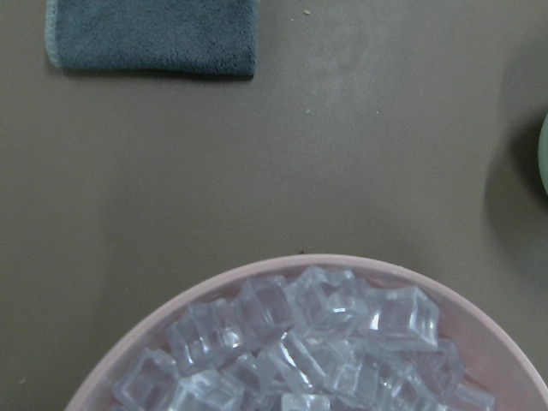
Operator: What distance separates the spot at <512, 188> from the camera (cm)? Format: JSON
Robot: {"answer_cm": 26.8}
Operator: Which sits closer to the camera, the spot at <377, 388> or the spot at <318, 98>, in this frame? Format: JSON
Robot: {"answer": "spot at <377, 388>"}
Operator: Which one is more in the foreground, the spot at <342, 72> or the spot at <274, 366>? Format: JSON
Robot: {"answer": "spot at <274, 366>"}
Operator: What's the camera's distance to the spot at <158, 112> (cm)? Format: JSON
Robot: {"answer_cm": 24.5}
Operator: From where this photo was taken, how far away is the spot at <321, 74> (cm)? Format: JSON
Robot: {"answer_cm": 26.1}
